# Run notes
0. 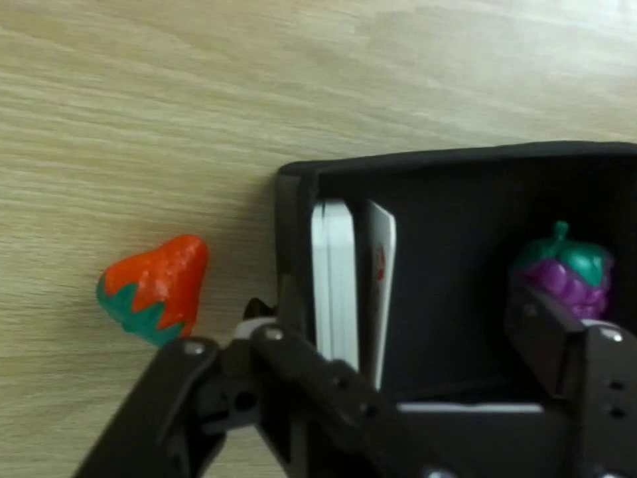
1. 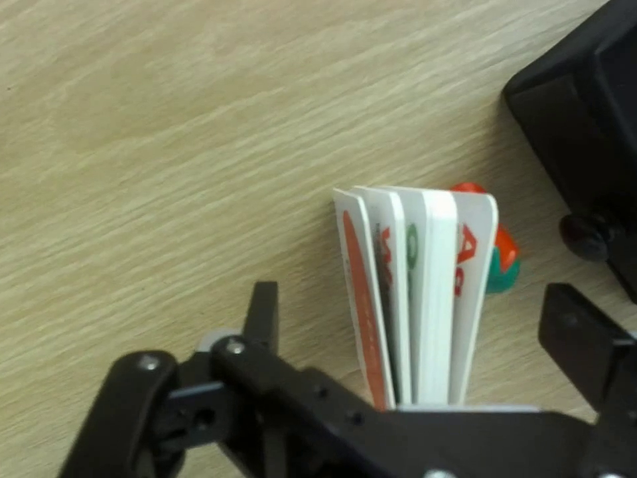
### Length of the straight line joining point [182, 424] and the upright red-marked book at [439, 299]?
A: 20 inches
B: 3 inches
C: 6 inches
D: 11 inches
B

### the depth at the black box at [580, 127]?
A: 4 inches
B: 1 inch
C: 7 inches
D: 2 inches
C

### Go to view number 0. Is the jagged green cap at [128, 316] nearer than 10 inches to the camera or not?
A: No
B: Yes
B

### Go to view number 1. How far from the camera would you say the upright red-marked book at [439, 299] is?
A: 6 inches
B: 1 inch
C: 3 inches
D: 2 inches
A

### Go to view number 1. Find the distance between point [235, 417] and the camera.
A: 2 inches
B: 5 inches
B

